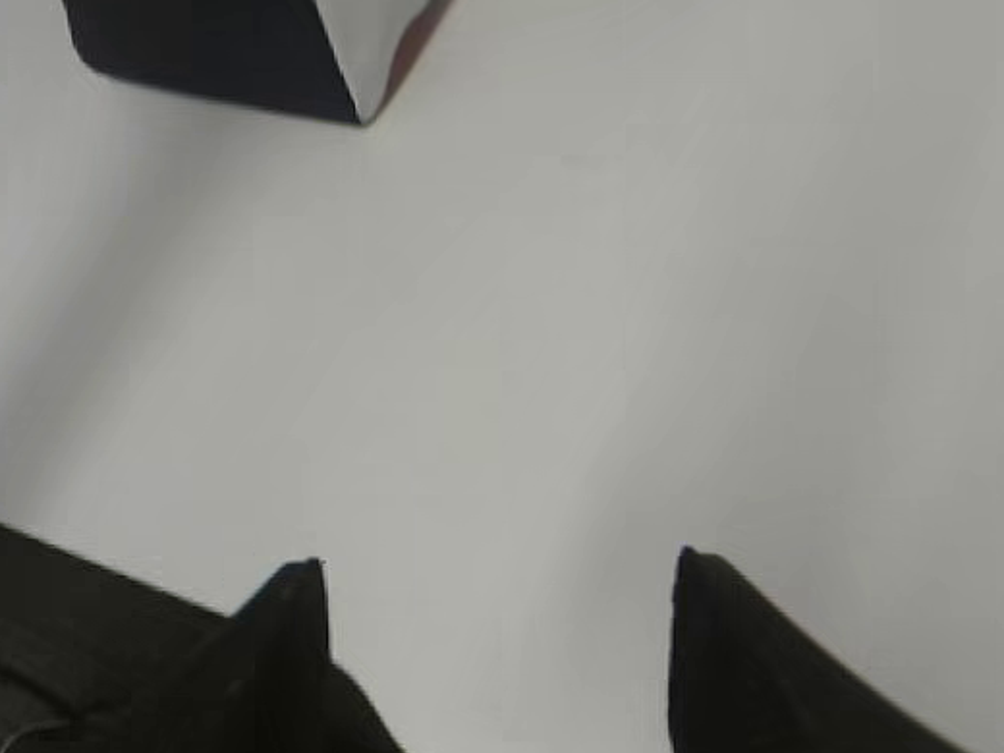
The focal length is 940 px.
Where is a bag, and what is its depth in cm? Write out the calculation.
Position in the image: (232, 51)
Edge pixels: (83, 63), (416, 63)
Apparent span = 416 − 83 = 333 px
Actual span ≈ 14.6 cm
Distance from the camera = focal length × actual span ÷ apparent span = 940 × 14.6 ÷ 333 = 41.2 cm
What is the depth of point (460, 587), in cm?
36.2
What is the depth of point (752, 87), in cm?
42.3
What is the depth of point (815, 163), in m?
0.408
